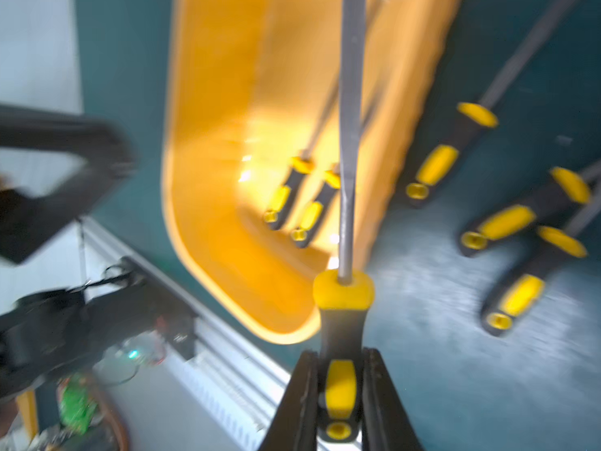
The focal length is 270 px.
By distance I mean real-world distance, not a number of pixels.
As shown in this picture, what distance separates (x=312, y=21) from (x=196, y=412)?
42.4 cm

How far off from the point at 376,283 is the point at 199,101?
0.18 metres

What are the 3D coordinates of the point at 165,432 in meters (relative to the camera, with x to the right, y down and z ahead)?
(-0.197, 0.285, 0.433)

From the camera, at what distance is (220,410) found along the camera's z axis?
0.33 metres

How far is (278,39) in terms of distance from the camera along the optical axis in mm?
215

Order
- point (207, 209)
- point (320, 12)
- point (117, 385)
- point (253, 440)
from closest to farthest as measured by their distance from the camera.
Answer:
point (320, 12) < point (207, 209) < point (253, 440) < point (117, 385)

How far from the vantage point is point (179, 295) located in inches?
14.25

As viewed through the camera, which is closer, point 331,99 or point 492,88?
point 492,88

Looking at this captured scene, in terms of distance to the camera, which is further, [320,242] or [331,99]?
[320,242]

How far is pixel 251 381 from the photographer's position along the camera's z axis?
28.9cm

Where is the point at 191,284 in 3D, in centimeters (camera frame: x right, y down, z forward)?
(-12.8, 6.5, 34.2)

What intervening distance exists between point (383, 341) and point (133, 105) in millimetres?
401

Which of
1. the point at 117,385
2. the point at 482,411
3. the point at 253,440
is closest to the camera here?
the point at 482,411

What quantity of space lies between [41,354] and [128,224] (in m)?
0.18

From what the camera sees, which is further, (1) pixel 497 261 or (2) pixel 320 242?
(2) pixel 320 242

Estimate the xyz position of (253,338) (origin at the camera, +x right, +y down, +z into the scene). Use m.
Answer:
(-0.045, 0.104, 0.279)

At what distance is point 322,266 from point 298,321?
0.06m

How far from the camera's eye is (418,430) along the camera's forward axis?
0.18 metres

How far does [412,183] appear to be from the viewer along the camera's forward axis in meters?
0.16

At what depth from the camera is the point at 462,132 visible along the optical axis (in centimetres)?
14.4

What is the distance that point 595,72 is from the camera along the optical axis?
0.360 feet

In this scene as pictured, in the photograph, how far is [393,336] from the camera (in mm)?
187

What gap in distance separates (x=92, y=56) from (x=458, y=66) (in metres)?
0.52
